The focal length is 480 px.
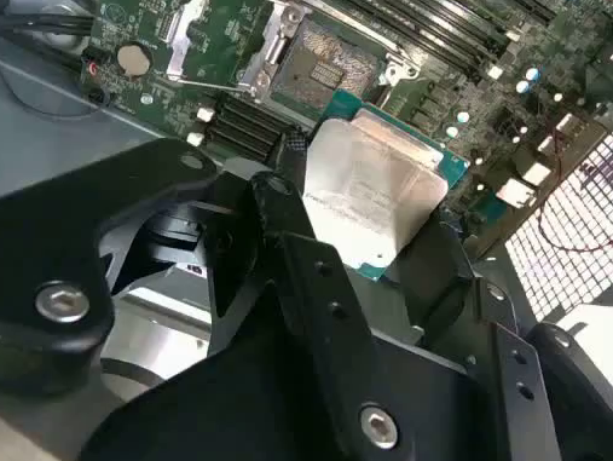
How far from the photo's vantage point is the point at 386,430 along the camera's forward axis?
0.206 feet

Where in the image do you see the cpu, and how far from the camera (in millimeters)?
(370,195), 143 millimeters

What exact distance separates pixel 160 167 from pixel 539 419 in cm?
8.2

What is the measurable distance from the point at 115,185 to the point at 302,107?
0.248 m

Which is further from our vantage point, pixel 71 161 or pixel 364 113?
pixel 71 161

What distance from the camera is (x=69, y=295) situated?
0.063m

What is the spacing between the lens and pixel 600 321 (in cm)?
23.4

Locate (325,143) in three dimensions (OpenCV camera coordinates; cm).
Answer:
(0.6, -2.6, 14.0)

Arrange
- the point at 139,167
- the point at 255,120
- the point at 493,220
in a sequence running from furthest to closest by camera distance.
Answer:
1. the point at 493,220
2. the point at 255,120
3. the point at 139,167

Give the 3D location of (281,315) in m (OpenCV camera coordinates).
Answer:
(-0.004, 0.014, 0.081)

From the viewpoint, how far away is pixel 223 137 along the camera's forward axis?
0.338 m

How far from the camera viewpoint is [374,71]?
30.1cm

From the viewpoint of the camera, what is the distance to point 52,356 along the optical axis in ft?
0.188

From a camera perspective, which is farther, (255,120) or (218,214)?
(255,120)

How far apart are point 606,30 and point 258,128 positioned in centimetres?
22.9

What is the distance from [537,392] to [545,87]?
27.6 cm

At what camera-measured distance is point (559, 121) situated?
0.302 meters

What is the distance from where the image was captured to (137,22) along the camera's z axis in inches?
11.69
